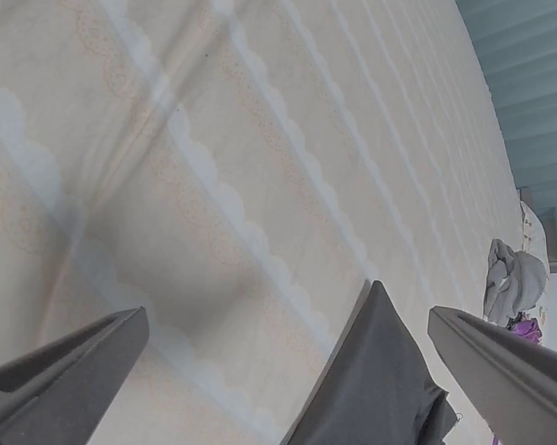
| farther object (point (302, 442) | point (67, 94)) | point (302, 442) |
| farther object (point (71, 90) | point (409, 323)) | point (409, 323) |
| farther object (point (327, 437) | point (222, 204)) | point (327, 437) |
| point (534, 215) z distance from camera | 48.0 inches |
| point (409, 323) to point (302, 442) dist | 7.5 inches |
